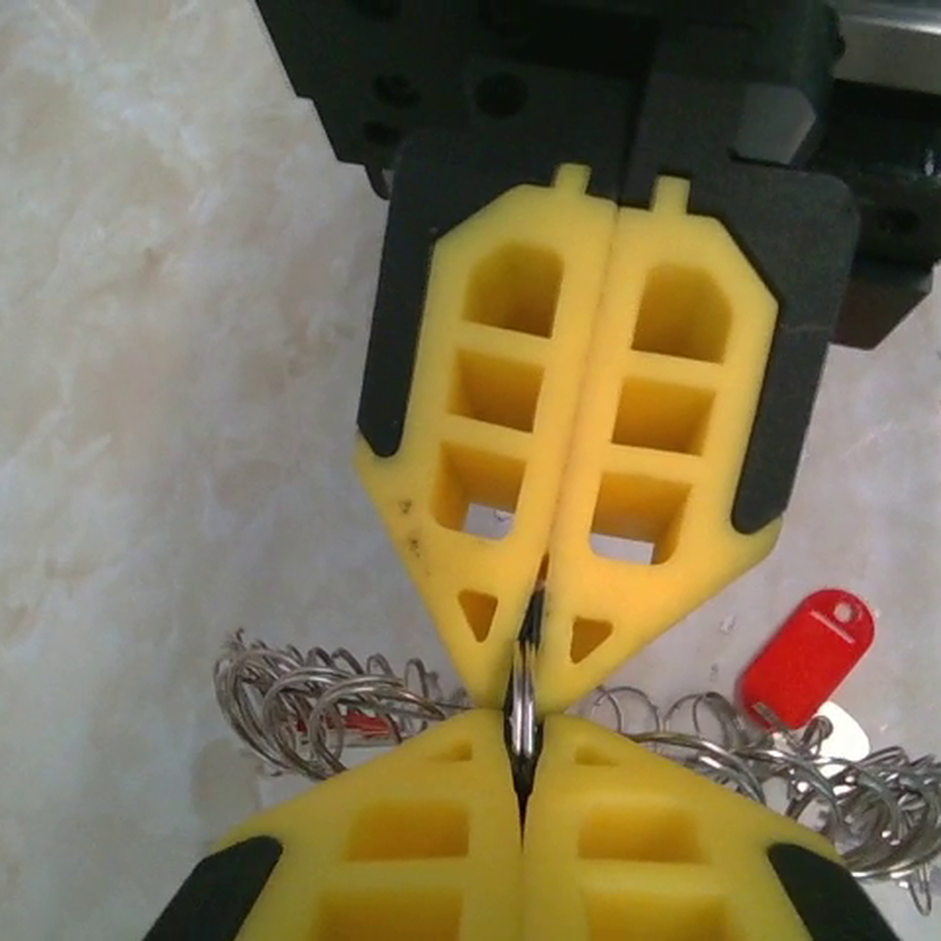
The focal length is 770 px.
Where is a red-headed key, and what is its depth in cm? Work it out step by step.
Pixel: (806, 657)
Opposite edges: (755, 720), (858, 597)
Span in the image = √((858 − 755)² + (720 − 597)²) = 160 px
True span ≈ 4.9 cm
Depth = focal length × true span / span in the image = 770 × 4.9 / 160 = 23.6 cm
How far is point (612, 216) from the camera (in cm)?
8.7
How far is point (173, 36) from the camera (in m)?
0.37
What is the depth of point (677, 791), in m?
0.07
